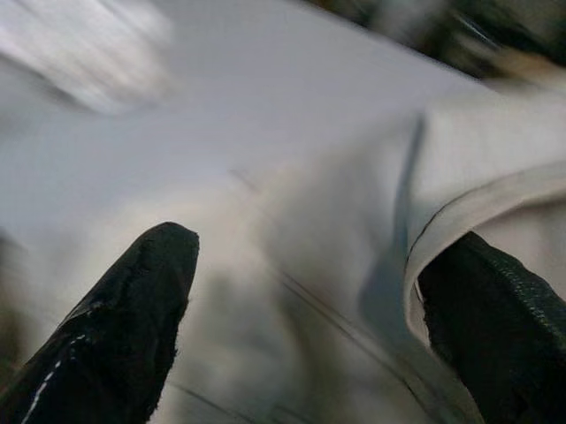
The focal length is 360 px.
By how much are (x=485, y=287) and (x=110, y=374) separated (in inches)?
2.85

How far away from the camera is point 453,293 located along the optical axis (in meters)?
0.080

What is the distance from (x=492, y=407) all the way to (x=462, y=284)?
0.077ft

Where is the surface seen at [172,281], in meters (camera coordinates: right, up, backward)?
(-0.026, -0.017, -0.083)

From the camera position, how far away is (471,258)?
0.077 metres

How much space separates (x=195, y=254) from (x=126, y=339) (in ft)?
0.136

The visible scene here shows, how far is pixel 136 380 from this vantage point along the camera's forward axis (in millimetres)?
67

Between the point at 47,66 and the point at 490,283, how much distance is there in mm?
437

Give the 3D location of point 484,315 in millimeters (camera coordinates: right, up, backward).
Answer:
(40, -22, -71)

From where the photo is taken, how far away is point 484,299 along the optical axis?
2.81 inches

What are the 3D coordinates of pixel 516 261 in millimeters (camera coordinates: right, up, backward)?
(49, -11, -74)

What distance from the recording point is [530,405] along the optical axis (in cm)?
6.1

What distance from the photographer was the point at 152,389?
2.80 inches

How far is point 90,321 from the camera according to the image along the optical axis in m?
0.060

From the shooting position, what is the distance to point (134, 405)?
6.6cm

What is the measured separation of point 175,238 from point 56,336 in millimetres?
37

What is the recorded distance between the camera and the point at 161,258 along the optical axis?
0.082 m
